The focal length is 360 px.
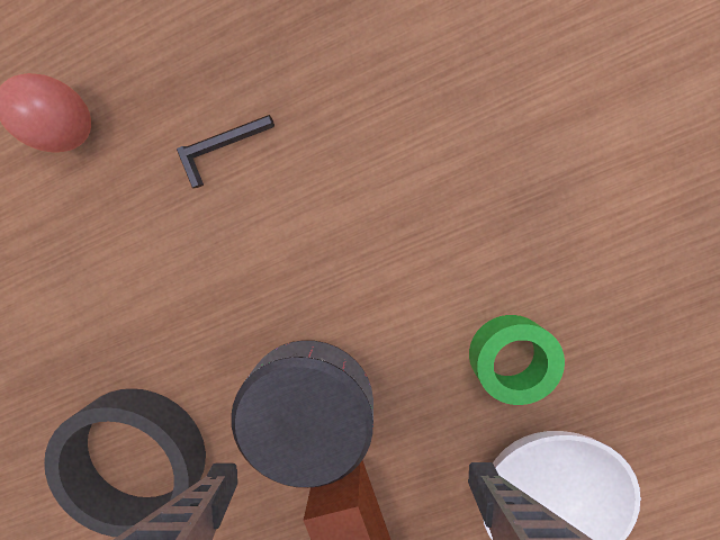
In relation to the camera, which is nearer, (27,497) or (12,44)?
(12,44)

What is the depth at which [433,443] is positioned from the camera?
0.804 ft

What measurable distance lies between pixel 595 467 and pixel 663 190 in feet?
0.588

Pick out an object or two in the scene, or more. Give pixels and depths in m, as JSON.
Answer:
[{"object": "hex key", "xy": [218, 143], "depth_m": 0.210}, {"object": "can", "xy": [304, 414], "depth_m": 0.206}, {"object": "block", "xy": [345, 510], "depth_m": 0.205}, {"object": "ball", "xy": [44, 113], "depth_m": 0.183}, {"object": "bowl", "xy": [575, 482], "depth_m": 0.242}]

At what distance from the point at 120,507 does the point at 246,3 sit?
1.104ft

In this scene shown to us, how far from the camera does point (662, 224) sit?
21.5 centimetres

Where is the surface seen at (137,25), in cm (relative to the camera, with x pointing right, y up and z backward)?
(-12.8, 14.1, -20.6)

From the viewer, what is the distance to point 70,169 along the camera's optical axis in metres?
0.222

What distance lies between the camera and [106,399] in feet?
0.763

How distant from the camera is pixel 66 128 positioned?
192mm

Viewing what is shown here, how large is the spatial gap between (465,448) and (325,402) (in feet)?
0.362

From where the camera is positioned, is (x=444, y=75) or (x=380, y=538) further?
(x=380, y=538)

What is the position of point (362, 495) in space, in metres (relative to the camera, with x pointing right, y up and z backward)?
(0.002, -0.140, -0.222)

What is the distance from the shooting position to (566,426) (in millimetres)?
239

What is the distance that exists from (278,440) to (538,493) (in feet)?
0.594

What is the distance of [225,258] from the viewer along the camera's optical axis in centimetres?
22.8

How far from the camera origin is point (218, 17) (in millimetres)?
204

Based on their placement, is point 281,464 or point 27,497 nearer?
point 281,464
